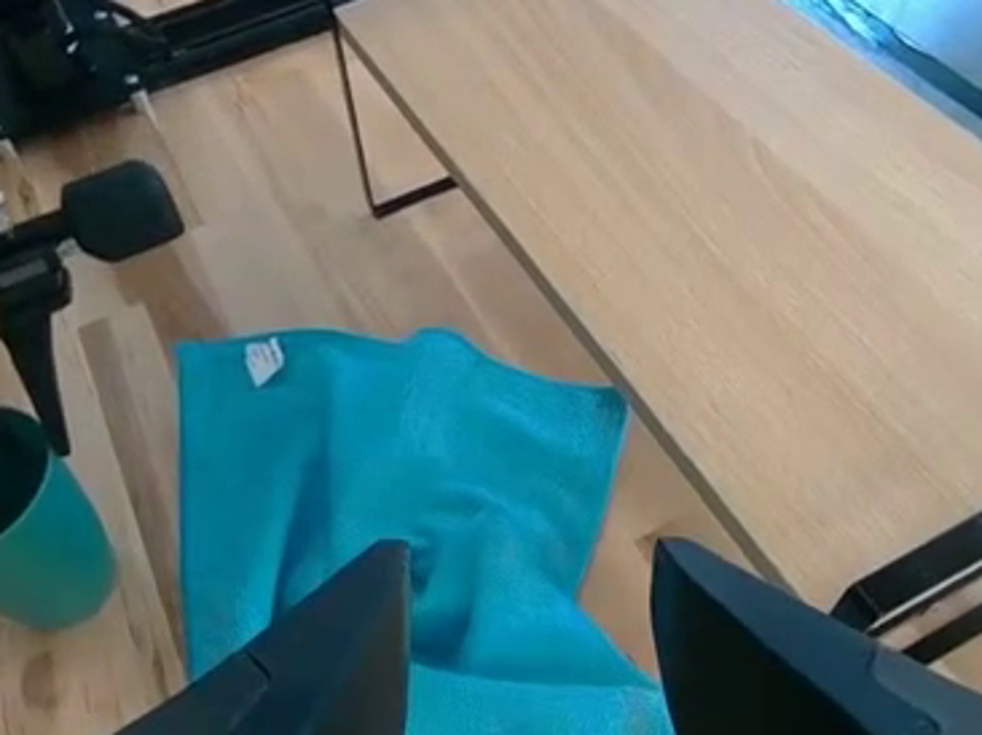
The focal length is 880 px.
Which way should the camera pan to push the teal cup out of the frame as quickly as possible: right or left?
Right.
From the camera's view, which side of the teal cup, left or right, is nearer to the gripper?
Right.
